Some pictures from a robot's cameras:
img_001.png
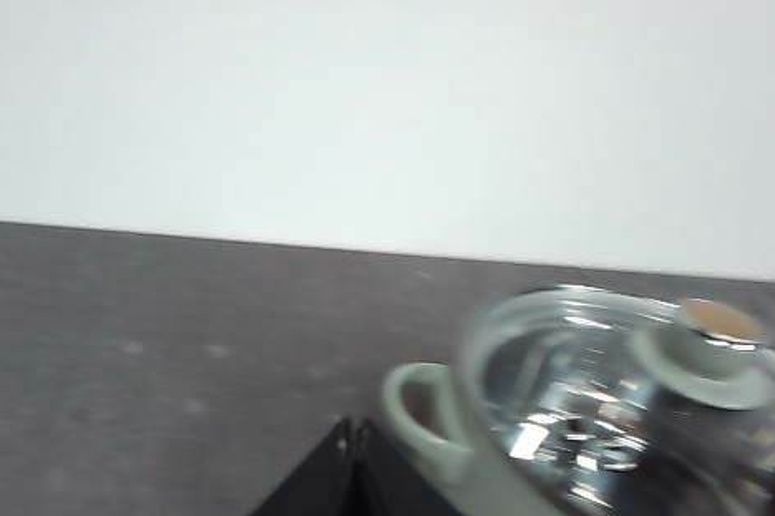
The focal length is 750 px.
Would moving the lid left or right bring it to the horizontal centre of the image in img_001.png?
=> left
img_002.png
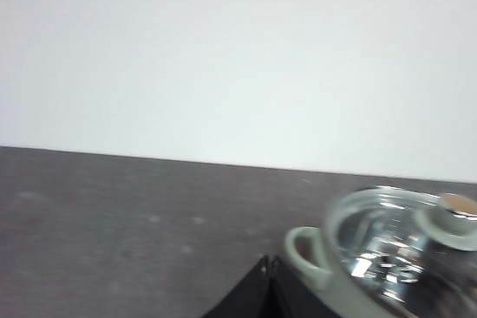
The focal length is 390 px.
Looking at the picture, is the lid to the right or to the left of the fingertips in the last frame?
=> right
